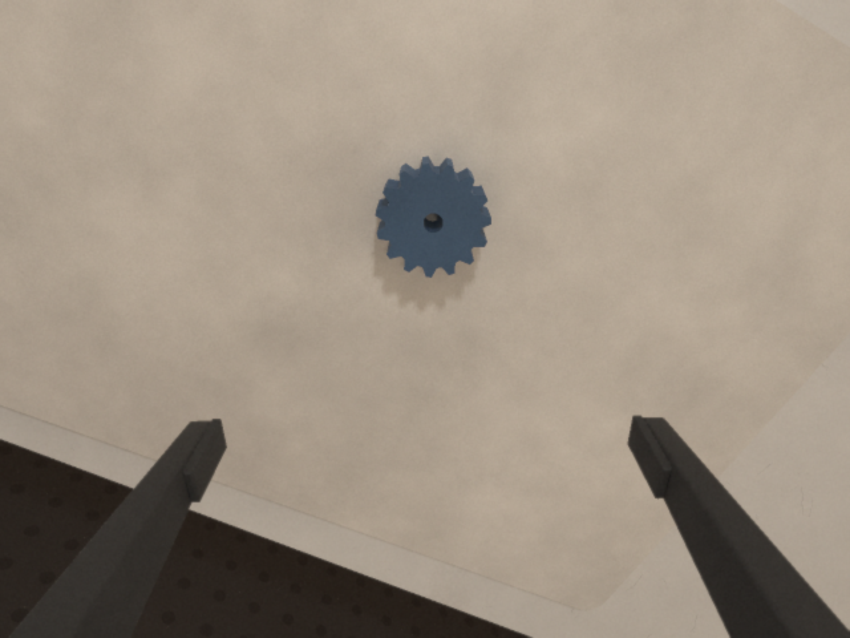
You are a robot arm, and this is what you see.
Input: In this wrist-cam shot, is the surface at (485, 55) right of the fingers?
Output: Yes
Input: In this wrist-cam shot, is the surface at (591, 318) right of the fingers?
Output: Yes
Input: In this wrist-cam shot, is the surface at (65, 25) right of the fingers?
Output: No
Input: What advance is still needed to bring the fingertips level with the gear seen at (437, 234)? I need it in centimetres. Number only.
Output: 15.0
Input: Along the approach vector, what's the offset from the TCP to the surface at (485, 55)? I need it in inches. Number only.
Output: 6.7
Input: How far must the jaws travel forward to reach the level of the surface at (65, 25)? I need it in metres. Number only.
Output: 0.173
